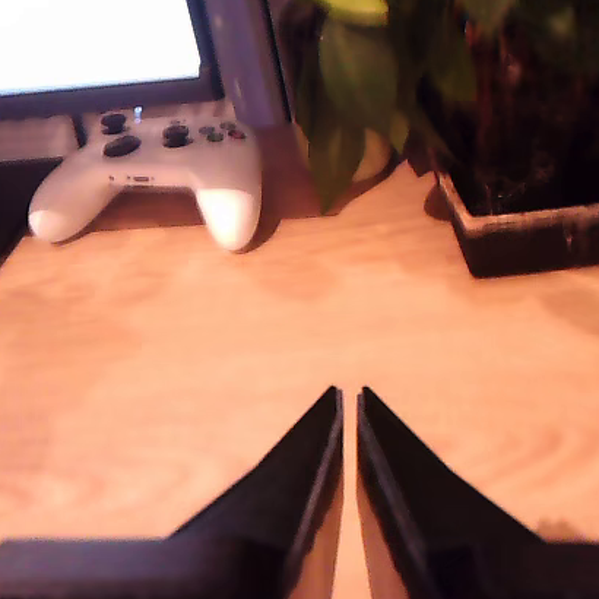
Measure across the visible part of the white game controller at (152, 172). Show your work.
True span: about 14.2 cm
Edge pixels: (56, 168), (262, 178)
Apparent span = sqrt((262 - 56)^2 + (178 - 168)^2) = 206 px
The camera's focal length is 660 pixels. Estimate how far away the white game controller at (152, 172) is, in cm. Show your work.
Distance from the camera = focal length * true span / apparent span = 660 * 14.2 / 206 = 45.5 cm
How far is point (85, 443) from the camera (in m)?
0.312
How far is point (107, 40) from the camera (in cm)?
31.8
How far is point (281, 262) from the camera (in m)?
0.397
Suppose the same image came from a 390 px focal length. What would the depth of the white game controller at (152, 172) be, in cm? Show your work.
Distance from the camera = focal length * true span / apparent span = 390 * 14.2 / 206 = 26.9 cm
